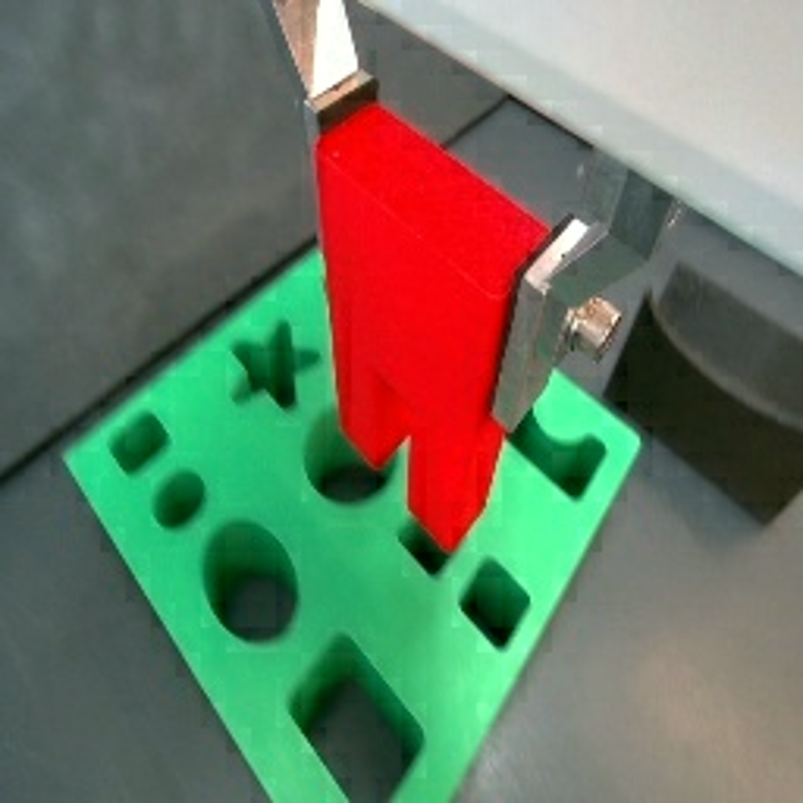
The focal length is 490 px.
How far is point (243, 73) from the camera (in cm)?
38.5
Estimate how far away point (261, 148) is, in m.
0.397
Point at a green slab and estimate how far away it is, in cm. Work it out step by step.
Pixel: (208, 481)
Edges: (109, 418), (530, 648)
Span in the image = sqrt((530 - 109)^2 + (648 - 418)^2) = 480 px
True span: about 23.9 cm
Distance from the camera = focal length * true span / span in the image = 490 * 23.9 / 480 = 24.4 cm
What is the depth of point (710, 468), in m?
0.320
